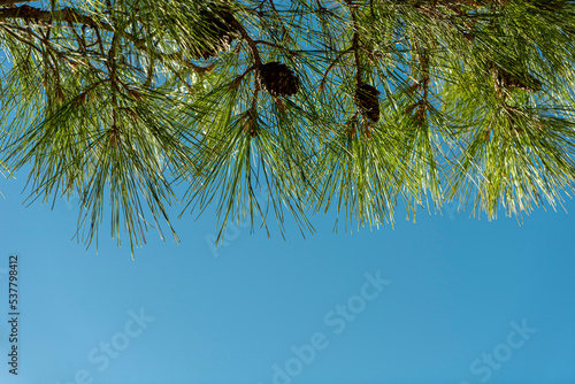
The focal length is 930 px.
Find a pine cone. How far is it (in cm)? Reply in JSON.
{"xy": [277, 79], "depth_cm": 150.0}
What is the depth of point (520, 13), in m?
1.62
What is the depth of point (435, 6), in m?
1.59
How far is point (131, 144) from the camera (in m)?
1.52
